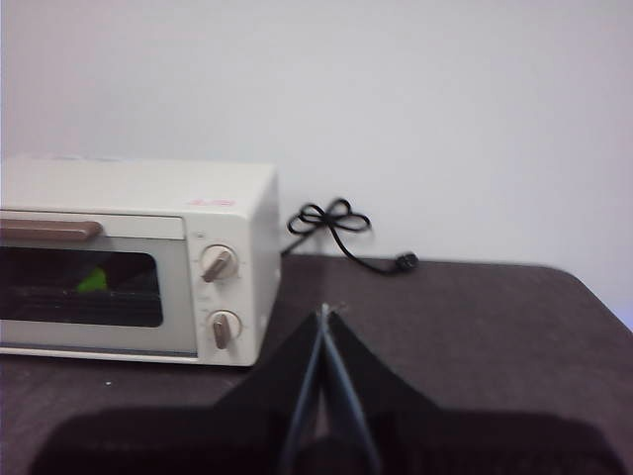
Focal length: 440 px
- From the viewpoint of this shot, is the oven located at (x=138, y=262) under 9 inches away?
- No
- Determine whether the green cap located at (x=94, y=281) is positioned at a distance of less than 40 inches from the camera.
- Yes
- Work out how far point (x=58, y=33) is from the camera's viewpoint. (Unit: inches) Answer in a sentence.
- Its depth is about 28.3 inches.
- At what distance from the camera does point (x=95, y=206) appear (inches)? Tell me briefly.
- Somewhere near 16.9 inches.
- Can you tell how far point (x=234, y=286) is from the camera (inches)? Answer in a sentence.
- It's roughly 17.9 inches from the lens.
